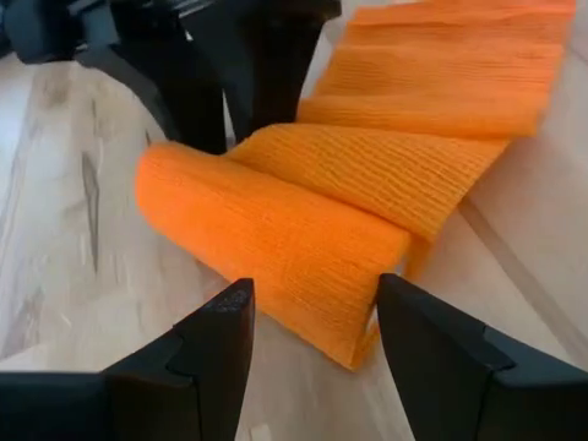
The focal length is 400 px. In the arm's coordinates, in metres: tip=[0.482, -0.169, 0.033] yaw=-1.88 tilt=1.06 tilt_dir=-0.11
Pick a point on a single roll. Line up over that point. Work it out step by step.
Single roll: pixel (271, 250)
Where the gripper would land: (325, 300)
Offset right in the picture ≈ -0.015 m
Offset up in the picture ≈ 0.017 m
Picture right, in the arm's axes = (cos(yaw), sin(yaw)) = (cos(-1.88), sin(-1.88)) = (-0.304, -0.953)
Picture up, in the arm's axes = (-sin(yaw), cos(yaw)) = (0.953, -0.304)
Move = offset right × picture right + offset up × picture up = -0.015 × (-0.304, -0.953) + 0.017 × (0.953, -0.304) = (0.021, 0.009) m
Goal = tip + move = (0.482, -0.169) + (0.021, 0.009) = (0.503, -0.160) m
Distance to move = √(0.021² + 0.009²) = 0.023 m
Lined up before the move (within 0.02 m)? 0.023 ≥ 0.02, so no
